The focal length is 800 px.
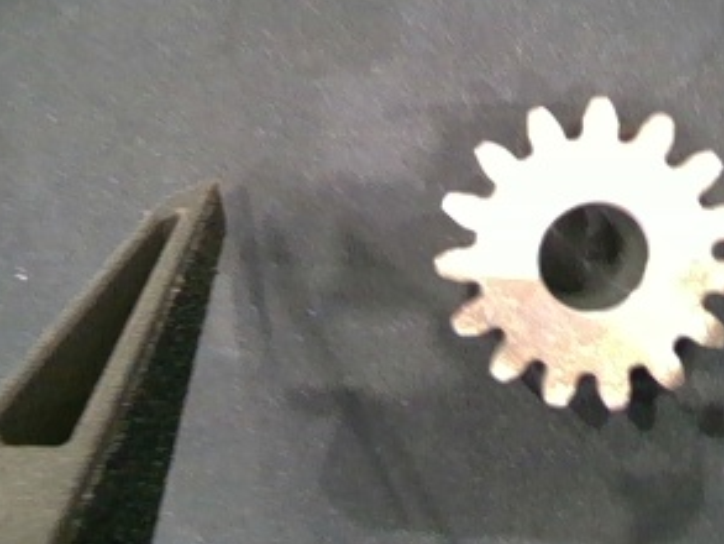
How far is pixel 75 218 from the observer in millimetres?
140

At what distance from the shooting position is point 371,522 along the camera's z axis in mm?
140

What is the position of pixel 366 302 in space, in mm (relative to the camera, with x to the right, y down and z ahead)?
(1, 5, 136)

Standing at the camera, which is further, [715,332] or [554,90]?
[554,90]

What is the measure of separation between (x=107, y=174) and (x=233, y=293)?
29mm

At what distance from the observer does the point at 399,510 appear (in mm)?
139

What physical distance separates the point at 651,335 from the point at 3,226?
0.11 metres

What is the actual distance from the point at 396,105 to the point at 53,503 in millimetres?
83

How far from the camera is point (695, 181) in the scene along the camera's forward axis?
104mm

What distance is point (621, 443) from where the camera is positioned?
0.13 m

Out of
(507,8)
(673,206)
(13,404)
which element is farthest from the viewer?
(507,8)

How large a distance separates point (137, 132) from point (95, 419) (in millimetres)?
69

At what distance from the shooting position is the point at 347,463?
140 millimetres

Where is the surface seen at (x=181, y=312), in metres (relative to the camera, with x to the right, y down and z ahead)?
(-0.022, 0.005, 0.103)

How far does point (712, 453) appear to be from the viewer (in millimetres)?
132

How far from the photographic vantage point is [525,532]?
0.14 m

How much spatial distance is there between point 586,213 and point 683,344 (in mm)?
27

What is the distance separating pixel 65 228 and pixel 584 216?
3.45 inches

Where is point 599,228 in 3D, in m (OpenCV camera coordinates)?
(0.039, -0.007, 0.128)

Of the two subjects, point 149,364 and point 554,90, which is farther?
point 554,90

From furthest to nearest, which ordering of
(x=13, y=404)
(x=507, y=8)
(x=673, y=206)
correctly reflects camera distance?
(x=507, y=8), (x=673, y=206), (x=13, y=404)

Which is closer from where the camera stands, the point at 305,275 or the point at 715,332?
the point at 715,332

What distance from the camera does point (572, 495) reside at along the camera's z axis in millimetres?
136
